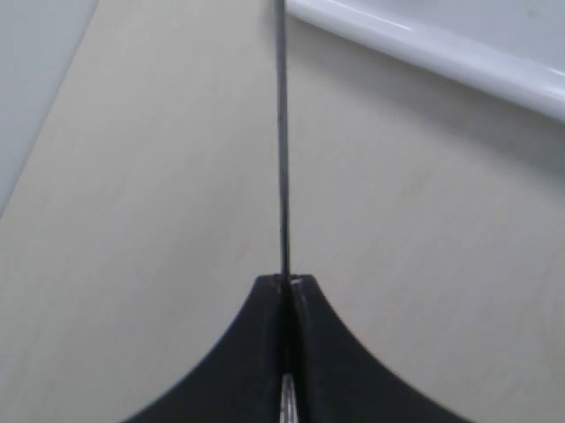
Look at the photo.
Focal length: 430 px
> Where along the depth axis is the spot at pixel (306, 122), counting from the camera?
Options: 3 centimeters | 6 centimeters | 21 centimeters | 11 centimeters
21 centimeters
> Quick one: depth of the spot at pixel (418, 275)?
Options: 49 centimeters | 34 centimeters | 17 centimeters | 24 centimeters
17 centimeters
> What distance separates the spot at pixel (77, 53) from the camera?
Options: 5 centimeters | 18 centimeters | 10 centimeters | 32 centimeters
32 centimeters
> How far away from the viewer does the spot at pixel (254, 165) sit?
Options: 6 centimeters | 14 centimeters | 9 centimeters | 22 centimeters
22 centimeters
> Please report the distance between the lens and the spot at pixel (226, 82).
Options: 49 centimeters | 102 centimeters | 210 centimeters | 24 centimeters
24 centimeters
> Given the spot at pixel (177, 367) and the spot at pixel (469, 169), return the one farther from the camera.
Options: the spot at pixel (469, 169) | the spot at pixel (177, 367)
the spot at pixel (177, 367)
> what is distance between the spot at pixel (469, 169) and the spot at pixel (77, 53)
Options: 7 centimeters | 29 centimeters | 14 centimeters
29 centimeters
